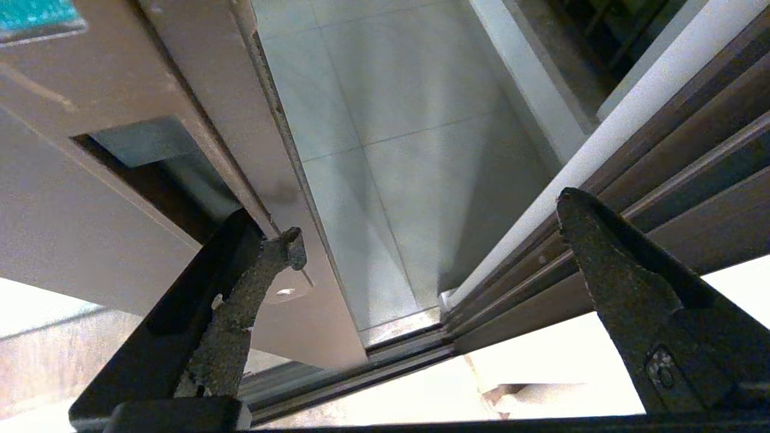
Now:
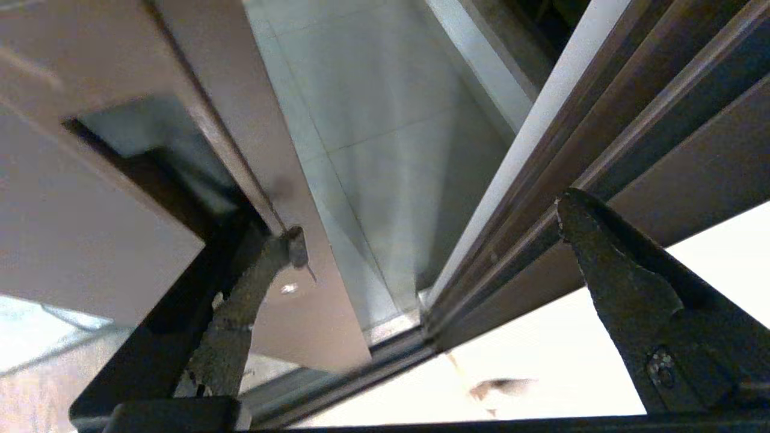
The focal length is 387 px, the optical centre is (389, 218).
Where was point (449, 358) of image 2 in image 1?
[466, 360]
